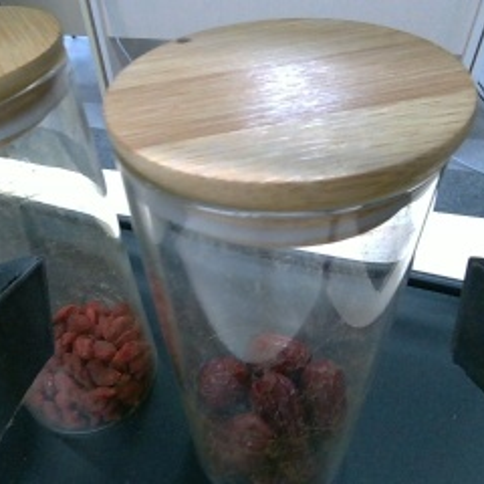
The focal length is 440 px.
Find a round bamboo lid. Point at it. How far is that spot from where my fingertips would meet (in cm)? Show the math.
Where the fingertips would meet: at (245, 267), depth ≈ 11.2 cm
Round bamboo lid: at (275, 115), depth ≈ 7.6 cm
Ahead = object depth − fingertip depth = 7.6 − 11.2 = -3.6 cm
Right of the fingertips ≈ 0.2 cm
Down from the fingertips ≈ -2.8 cm
Straight-line distance = √(ahead² + right² + down²) = √((-3.6)² + 0.2² + (-2.8)²) = 4.6 cm
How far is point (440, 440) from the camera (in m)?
0.18
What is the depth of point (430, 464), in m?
0.18
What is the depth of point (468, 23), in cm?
118.7
